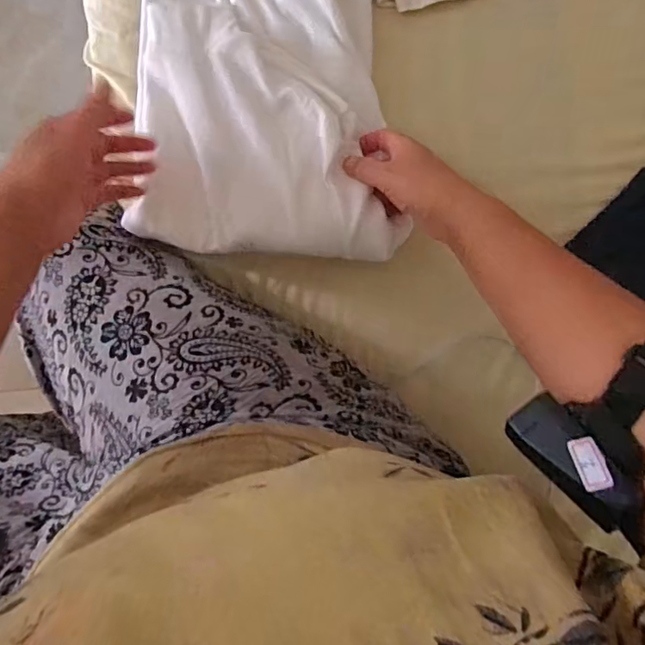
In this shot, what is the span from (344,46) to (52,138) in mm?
280

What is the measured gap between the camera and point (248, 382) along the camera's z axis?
40.4 centimetres

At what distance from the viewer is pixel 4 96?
951 millimetres

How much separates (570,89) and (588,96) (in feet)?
0.07

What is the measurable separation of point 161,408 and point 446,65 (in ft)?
1.39

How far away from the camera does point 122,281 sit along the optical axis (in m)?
0.42

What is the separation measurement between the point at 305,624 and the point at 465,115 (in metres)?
0.48

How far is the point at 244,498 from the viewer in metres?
0.24

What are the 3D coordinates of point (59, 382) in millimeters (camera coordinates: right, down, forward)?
(-211, 43, 447)

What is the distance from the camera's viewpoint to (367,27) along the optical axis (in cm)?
46.8

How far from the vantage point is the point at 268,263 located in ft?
1.67

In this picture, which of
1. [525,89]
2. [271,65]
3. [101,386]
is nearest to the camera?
[101,386]

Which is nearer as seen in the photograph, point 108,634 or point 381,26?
point 108,634

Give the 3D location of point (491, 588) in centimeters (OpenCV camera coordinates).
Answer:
(5.5, 8.4, 19.5)

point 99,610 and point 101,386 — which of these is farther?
point 101,386

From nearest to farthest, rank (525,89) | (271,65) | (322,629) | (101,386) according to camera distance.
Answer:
(322,629) → (101,386) → (271,65) → (525,89)

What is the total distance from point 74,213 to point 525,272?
0.30 metres

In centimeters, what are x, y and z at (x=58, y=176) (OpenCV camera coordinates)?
(-16.1, -9.0, 31.6)

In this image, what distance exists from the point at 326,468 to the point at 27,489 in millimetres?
392

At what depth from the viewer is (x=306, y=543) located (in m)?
0.22

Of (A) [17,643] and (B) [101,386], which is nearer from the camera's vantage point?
(A) [17,643]

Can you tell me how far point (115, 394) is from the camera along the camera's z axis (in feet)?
1.36

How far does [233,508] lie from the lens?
0.24m
